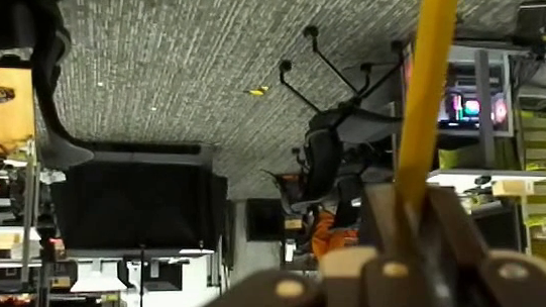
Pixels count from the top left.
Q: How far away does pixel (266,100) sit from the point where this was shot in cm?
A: 482
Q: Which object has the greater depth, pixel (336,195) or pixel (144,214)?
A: pixel (144,214)
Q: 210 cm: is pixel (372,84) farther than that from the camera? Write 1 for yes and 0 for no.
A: 1
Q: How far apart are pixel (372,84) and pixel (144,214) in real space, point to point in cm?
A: 231
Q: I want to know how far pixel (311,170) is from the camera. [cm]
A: 431
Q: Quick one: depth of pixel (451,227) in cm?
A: 15
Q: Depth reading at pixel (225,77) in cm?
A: 434
